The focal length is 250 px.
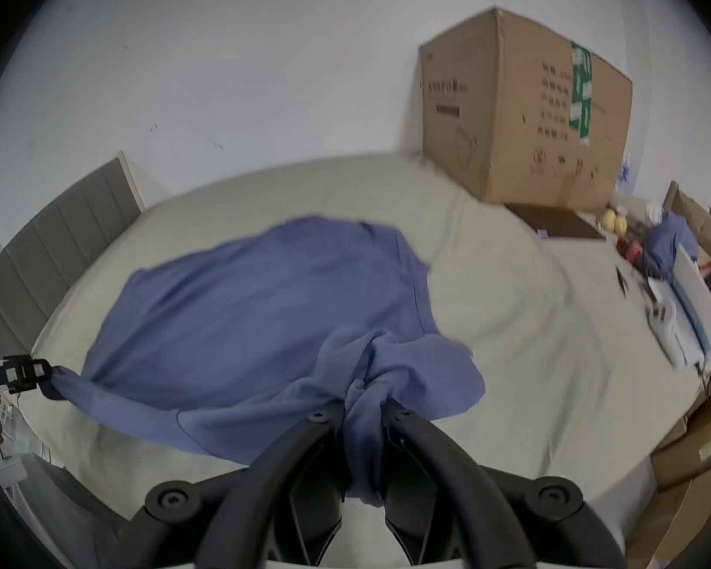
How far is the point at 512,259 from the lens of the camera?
14.62 inches

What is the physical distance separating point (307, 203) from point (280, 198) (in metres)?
0.11

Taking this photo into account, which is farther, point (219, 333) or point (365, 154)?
point (365, 154)

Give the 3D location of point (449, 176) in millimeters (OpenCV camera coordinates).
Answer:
(297, -352, 709)

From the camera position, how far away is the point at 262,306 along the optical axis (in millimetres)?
339

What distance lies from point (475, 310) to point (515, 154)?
1.450ft

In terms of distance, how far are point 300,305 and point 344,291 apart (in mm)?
64

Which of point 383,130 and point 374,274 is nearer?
point 374,274

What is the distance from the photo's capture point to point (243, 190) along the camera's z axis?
0.78m

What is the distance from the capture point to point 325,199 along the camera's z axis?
60.4 centimetres

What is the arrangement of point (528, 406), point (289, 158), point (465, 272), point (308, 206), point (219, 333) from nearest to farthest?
point (528, 406) < point (219, 333) < point (465, 272) < point (308, 206) < point (289, 158)

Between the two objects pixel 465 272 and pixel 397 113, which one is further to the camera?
pixel 397 113

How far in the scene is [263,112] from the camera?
844 mm

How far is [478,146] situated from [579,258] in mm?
365

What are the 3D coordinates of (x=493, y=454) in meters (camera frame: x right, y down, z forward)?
(0.129, 0.159, 0.170)

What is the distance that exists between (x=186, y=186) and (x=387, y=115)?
1031 mm

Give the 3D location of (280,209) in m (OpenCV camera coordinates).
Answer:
(-0.188, -0.188, 0.586)

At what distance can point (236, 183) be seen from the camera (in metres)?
0.89

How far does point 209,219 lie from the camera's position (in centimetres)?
62.8

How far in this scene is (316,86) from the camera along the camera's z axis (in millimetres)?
792

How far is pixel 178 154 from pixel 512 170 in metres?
1.37

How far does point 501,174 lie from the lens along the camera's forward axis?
497 millimetres

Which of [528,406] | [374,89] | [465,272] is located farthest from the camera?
[374,89]
